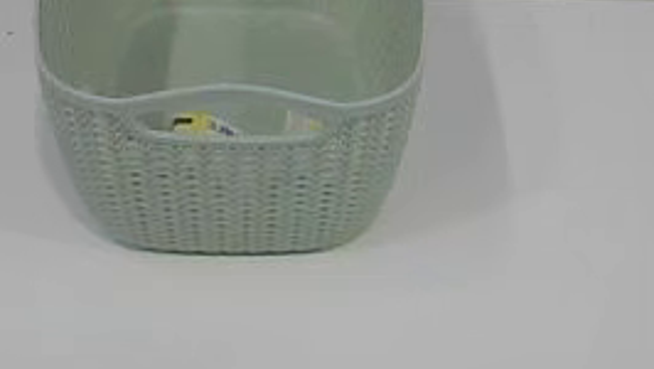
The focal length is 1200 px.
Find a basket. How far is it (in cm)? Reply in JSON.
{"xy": [232, 8], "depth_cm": 62.9}
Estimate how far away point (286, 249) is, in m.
0.503
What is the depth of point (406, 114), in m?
0.471
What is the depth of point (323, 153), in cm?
45.6
